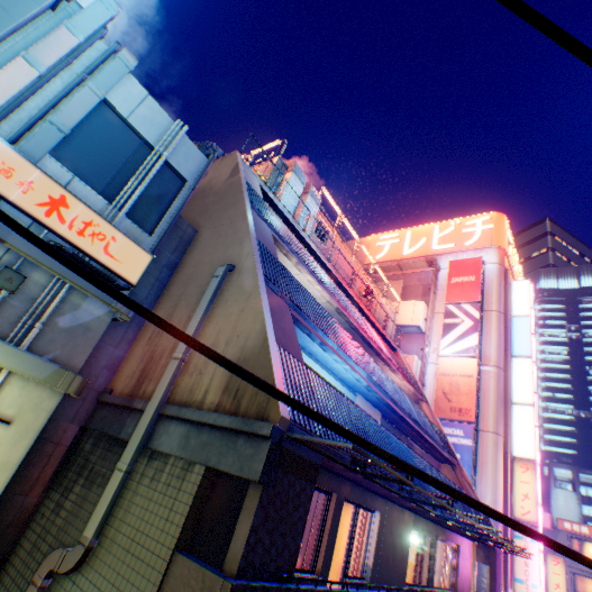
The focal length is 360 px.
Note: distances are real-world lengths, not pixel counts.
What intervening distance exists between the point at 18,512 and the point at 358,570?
26.9 ft

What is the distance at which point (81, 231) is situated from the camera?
232 inches

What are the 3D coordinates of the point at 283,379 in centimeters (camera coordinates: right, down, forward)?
(-20, 146, 641)

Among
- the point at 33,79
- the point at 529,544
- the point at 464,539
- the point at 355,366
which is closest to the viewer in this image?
the point at 33,79

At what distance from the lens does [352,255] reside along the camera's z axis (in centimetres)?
2195

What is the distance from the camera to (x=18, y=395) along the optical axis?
5.41m

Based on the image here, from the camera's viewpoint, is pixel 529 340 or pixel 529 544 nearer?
pixel 529 544

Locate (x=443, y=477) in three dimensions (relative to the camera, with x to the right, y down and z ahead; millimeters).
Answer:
(5611, 6888, 13613)

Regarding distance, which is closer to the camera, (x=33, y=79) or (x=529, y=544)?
(x=33, y=79)

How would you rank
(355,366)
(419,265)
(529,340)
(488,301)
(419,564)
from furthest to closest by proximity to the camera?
(419,265) → (488,301) → (529,340) → (419,564) → (355,366)

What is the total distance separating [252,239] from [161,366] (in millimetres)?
3627

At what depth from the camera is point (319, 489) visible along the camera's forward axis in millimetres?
8406

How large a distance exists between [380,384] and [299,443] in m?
7.69

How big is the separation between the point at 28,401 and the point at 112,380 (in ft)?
11.4

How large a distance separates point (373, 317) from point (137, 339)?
1695 cm

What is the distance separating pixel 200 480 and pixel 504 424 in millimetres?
23708

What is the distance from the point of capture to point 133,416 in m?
7.53

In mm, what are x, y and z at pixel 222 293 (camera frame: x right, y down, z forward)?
(-1652, -59, 8313)

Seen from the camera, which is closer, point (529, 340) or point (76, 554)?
point (76, 554)

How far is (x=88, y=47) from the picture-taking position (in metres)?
6.28

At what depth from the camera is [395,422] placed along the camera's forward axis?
1558 centimetres

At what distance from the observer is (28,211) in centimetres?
537

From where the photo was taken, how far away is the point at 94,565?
589 centimetres
